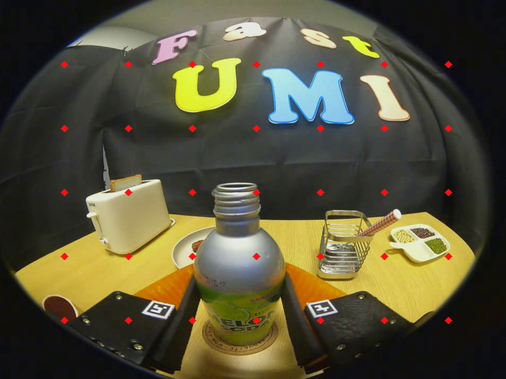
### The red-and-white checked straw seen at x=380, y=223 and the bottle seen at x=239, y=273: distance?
18.2 centimeters.

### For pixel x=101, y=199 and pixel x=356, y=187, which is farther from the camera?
Pixel x=356, y=187.

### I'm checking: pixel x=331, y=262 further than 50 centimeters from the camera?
Nope.

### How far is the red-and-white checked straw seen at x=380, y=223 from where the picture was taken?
16.5 centimeters.

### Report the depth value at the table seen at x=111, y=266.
24.0 centimeters.

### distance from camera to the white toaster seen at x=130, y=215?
33.2 centimeters.

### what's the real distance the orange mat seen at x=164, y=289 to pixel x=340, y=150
62.3 centimeters.

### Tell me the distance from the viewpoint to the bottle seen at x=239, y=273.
8.8 centimeters.

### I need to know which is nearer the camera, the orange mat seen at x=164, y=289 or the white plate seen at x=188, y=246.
The orange mat.

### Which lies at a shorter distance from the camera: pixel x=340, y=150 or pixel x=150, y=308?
Pixel x=150, y=308.

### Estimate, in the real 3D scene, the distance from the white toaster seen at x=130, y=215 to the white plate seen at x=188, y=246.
17.1 centimeters.

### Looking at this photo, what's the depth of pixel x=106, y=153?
71.5 centimeters.

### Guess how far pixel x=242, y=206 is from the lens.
9.6 centimeters.

